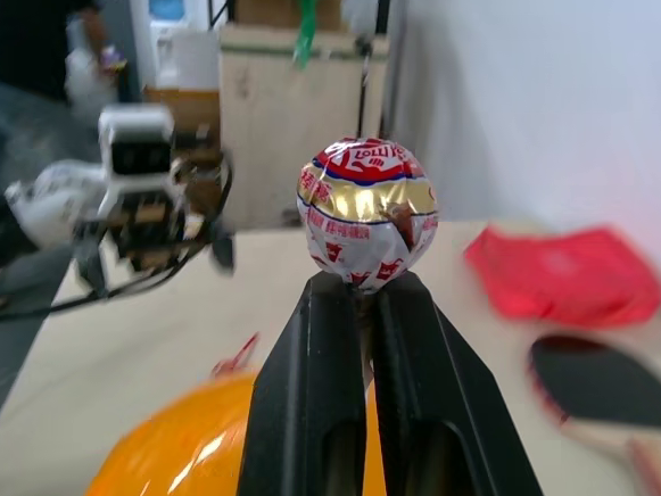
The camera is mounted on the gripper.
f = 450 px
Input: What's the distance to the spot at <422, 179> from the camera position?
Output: 3.2 inches
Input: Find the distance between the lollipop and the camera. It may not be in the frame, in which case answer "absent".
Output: 3.0 inches
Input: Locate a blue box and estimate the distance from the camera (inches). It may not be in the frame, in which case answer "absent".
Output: absent
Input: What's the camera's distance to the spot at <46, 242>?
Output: 14.0 inches
